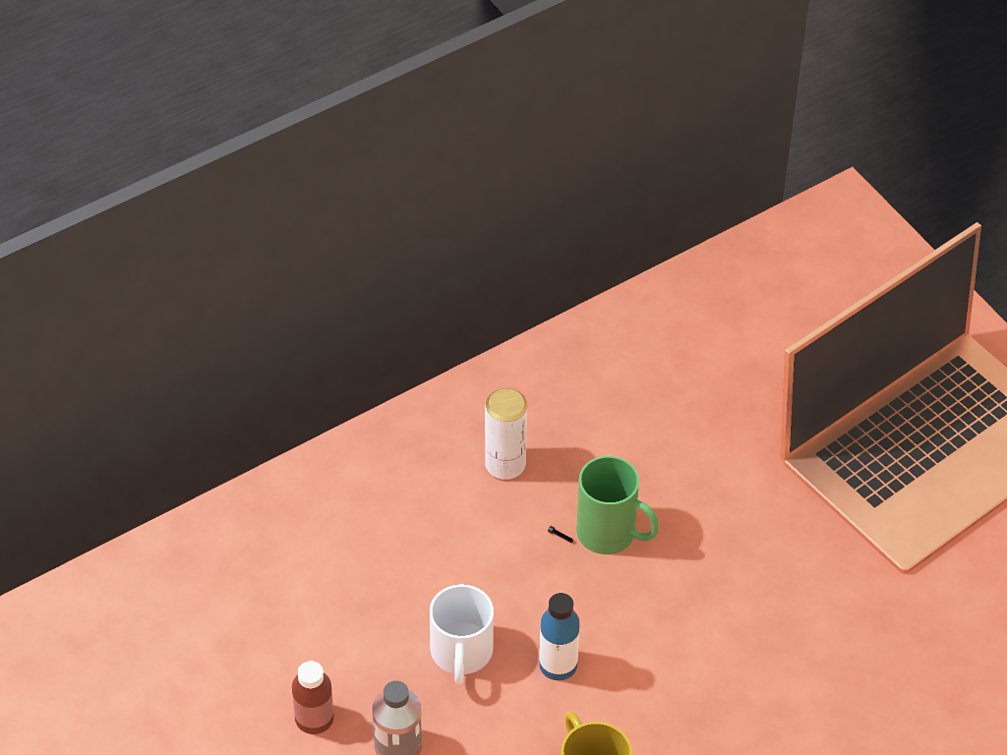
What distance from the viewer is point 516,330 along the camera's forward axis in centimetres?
397.8

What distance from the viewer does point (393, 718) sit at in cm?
321.5

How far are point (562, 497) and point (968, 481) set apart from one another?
528mm

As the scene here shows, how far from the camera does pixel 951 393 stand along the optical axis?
3629 mm

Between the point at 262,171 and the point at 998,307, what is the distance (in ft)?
5.428

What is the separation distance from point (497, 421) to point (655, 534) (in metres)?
0.246

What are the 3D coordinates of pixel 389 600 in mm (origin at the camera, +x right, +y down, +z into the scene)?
(-143, 281, 3434)

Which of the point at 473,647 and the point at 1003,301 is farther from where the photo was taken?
the point at 1003,301

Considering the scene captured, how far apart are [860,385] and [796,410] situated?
0.124m

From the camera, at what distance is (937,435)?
3.586m

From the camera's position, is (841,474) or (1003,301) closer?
(841,474)

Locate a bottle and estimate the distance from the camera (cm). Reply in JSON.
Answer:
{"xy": [559, 638], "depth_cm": 328.8}

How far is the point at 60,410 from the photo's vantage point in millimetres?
3494

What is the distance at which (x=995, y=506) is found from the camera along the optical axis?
3.521m

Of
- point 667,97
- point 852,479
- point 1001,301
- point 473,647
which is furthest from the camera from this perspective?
point 1001,301

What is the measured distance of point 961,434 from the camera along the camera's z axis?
358.8cm

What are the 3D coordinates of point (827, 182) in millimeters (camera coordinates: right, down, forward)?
(461, -278, 3879)

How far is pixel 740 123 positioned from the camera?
393.8 centimetres
